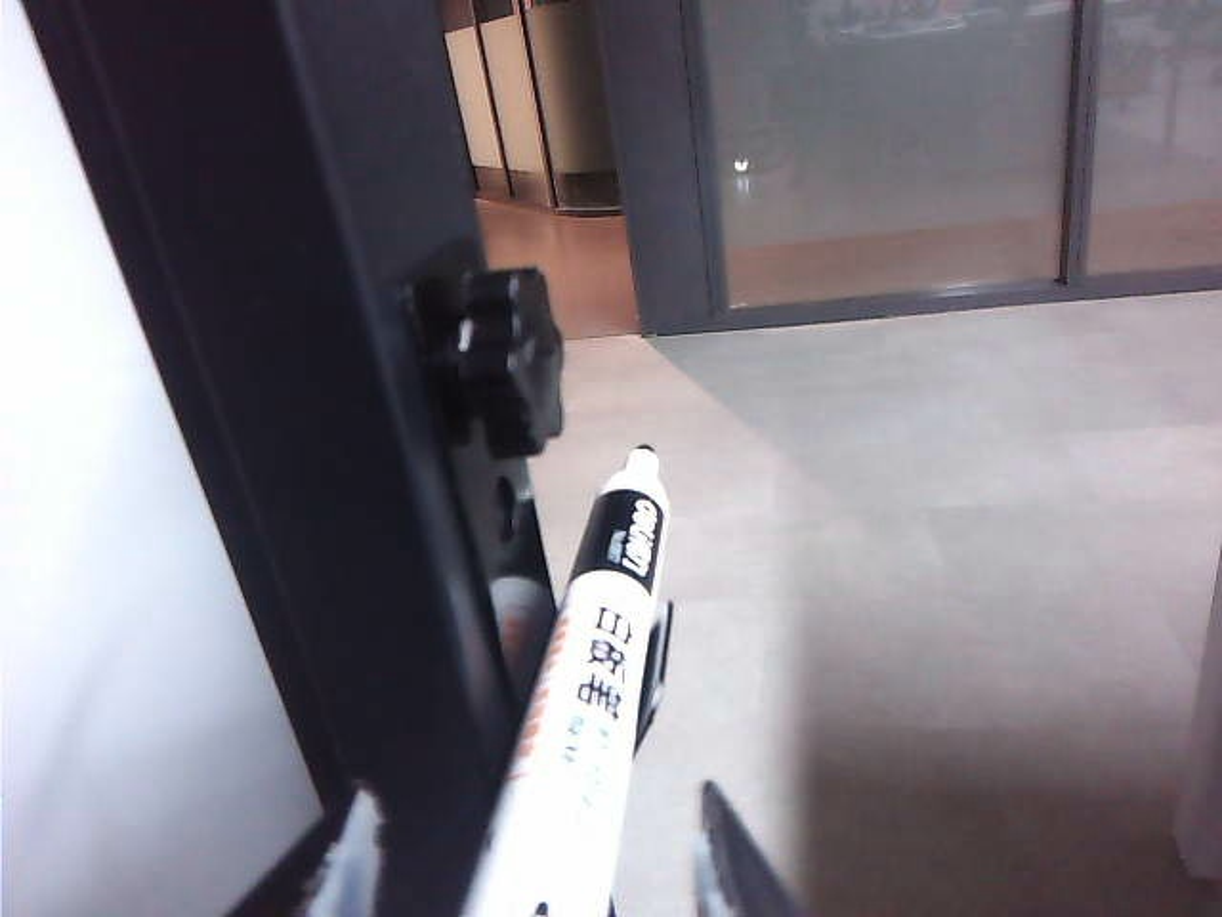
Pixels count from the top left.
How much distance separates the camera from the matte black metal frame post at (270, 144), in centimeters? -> The matte black metal frame post at (270, 144) sits about 8.6 centimeters away.
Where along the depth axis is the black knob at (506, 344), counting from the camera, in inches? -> Estimated at 3.9 inches.
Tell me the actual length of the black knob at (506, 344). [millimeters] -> 23 millimeters or so.
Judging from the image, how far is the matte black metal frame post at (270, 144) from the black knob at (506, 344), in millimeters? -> Estimated: 31 millimeters.
